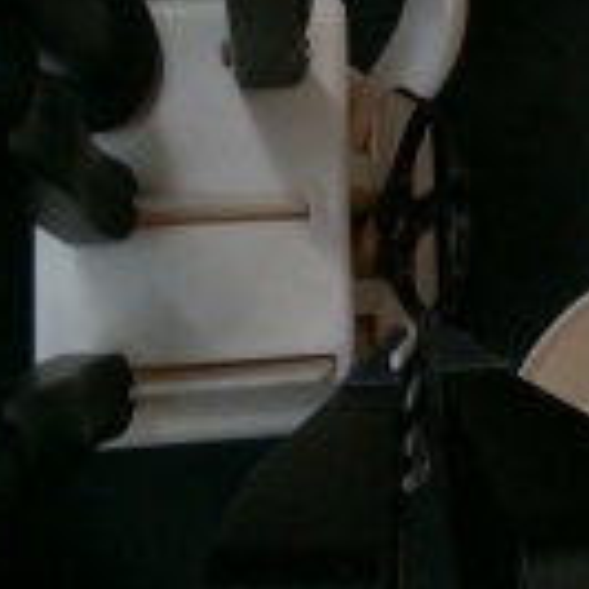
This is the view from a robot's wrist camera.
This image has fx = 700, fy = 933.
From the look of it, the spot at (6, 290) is 0.369 metres from the camera.
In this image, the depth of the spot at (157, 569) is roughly 0.323 metres.
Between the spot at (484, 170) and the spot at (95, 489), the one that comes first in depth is the spot at (484, 170).
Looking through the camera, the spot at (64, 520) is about 0.353 metres away.
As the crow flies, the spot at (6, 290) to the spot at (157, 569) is 0.132 metres.
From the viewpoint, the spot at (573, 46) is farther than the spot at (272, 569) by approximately 0.142 metres.
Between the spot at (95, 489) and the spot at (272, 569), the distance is 0.287 metres.
